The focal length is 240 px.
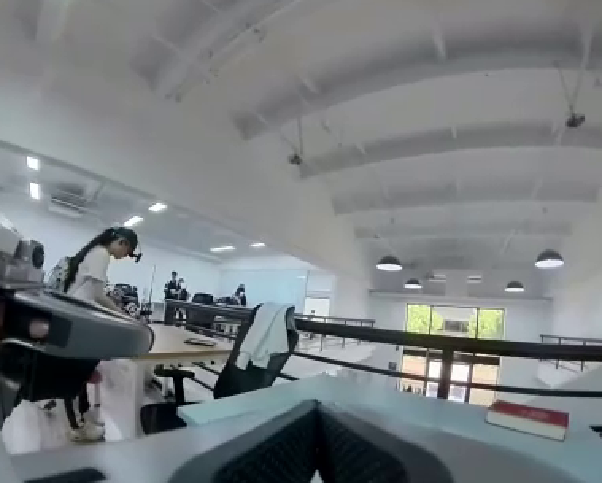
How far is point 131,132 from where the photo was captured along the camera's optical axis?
8.261ft

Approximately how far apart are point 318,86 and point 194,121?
172.6 cm

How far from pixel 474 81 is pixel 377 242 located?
16.579ft

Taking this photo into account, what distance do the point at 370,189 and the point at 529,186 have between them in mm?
3404

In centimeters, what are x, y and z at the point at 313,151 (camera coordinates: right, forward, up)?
(21.4, 436.1, 164.8)

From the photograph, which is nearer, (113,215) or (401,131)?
(401,131)

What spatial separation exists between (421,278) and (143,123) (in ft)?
23.859

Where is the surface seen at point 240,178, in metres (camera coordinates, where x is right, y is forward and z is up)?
(-0.948, 3.784, 0.996)

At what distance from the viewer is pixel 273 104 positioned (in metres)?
3.319

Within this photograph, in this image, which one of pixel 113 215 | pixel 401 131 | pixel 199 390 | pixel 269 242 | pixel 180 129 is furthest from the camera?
pixel 113 215

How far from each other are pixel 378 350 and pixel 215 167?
667.7 centimetres

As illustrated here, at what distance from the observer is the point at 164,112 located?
2.837 meters

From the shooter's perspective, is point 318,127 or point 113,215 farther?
point 113,215

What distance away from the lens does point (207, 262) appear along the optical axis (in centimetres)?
646.7

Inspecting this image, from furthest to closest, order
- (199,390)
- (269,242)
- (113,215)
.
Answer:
(113,215) → (269,242) → (199,390)

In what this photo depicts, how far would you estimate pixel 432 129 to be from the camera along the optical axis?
11.161ft

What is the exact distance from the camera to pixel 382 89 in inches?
103.24

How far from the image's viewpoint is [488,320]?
16.752ft

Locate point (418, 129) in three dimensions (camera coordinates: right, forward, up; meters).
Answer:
(1.816, 3.487, 1.848)

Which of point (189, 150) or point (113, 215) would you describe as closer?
point (189, 150)

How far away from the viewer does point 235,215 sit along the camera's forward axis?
3.674 meters

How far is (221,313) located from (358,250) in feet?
17.327

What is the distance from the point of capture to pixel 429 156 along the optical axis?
391.5 cm
